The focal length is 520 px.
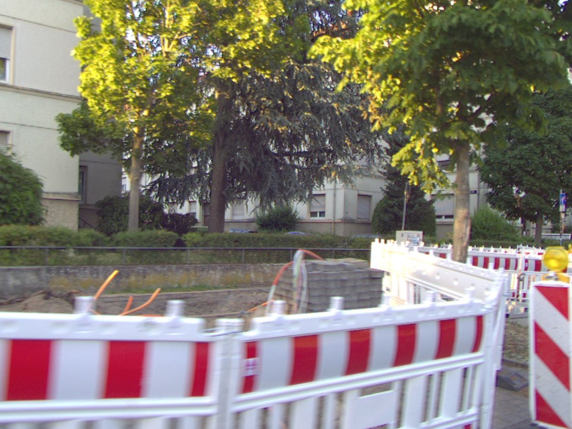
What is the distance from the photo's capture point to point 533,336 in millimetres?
4337

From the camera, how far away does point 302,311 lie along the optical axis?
6.02 m

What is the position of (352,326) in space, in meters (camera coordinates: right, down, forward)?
(0.76, 1.29, 6.32)

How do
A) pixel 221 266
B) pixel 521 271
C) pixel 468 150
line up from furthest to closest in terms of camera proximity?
pixel 521 271
pixel 221 266
pixel 468 150

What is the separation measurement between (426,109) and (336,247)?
226 inches

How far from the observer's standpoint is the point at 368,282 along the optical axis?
257 inches

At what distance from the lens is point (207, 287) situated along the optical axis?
1028cm

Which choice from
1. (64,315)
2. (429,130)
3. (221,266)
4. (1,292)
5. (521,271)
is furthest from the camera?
(521,271)

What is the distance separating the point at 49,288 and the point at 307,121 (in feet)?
33.7

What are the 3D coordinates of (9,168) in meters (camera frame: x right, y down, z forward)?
(-5.44, -0.89, 9.56)

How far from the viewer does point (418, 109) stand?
382 inches

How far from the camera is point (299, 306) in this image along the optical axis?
19.6 feet

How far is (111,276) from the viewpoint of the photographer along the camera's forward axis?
365 inches

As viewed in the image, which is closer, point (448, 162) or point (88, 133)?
point (448, 162)

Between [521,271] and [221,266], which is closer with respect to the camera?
[221,266]

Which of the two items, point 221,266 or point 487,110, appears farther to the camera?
point 221,266

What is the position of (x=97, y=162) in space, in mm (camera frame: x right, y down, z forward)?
(-8650, -2297, 22815)

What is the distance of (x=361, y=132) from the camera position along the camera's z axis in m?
17.4

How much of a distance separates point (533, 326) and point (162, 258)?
7461 millimetres

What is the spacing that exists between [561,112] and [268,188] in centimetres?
1694

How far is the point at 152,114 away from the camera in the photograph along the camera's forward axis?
1161cm

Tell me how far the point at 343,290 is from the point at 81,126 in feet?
28.2

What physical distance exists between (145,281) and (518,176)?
22161 mm
